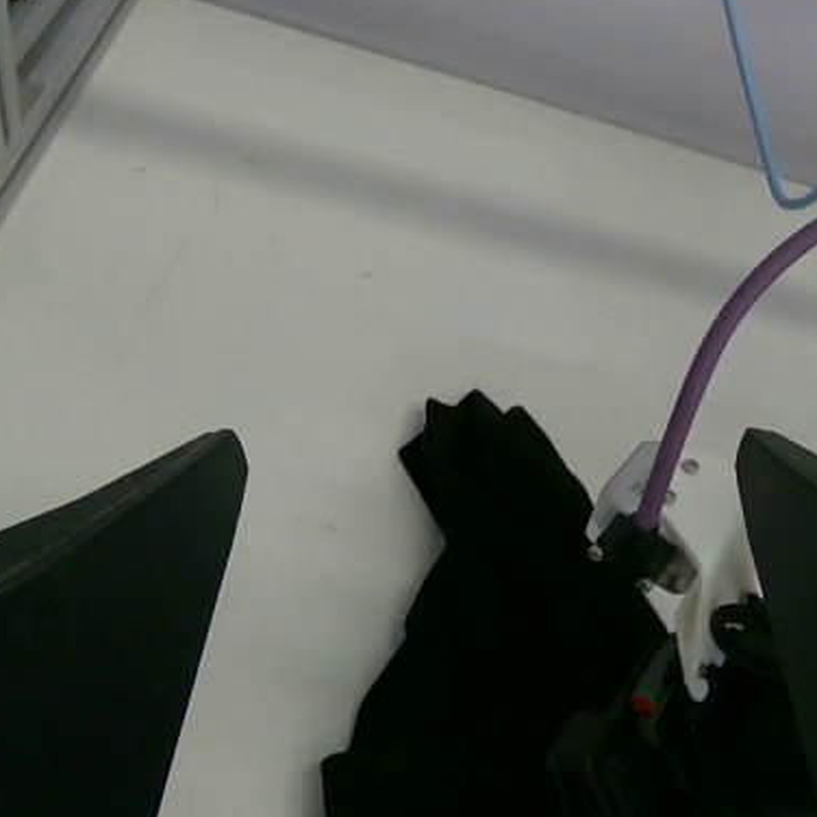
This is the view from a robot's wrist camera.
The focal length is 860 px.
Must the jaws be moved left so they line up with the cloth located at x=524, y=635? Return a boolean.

false

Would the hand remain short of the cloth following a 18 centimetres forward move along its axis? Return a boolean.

false

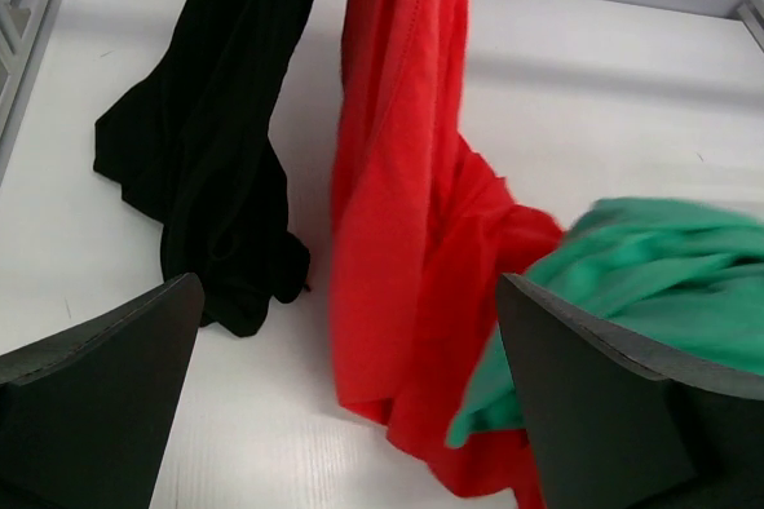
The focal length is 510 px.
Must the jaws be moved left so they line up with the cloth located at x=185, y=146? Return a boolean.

true

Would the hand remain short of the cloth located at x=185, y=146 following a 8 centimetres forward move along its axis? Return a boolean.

true

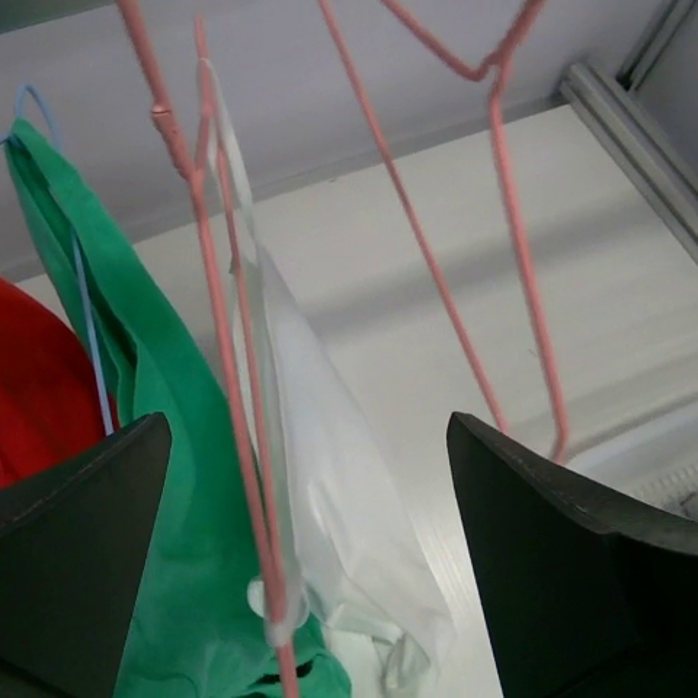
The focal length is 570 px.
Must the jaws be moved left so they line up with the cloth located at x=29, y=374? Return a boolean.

true

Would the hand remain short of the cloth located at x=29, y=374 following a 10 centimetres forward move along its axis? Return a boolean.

true

